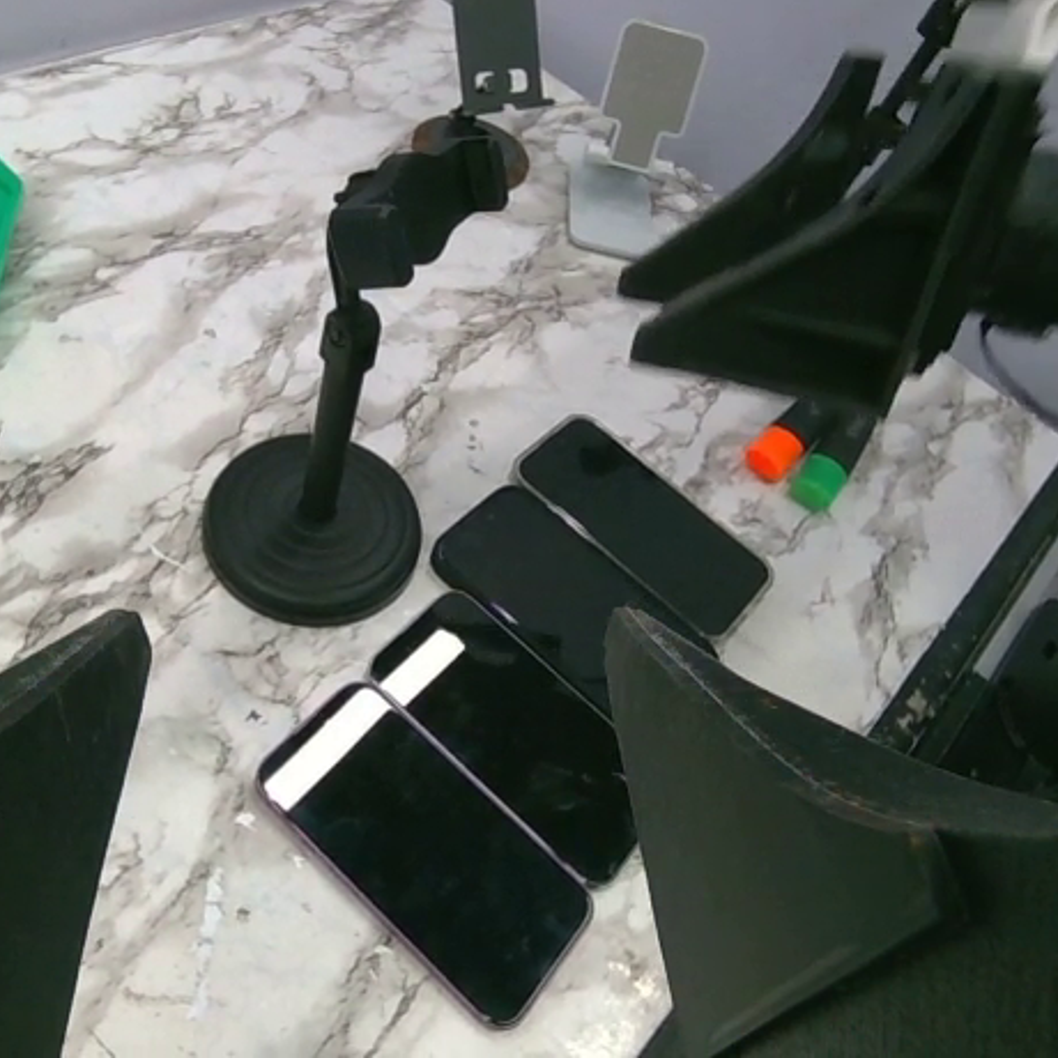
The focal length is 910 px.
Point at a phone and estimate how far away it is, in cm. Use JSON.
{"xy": [479, 898], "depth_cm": 37.4}
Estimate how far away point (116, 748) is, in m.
0.133
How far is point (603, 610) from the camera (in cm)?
46.8
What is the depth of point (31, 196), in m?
0.576
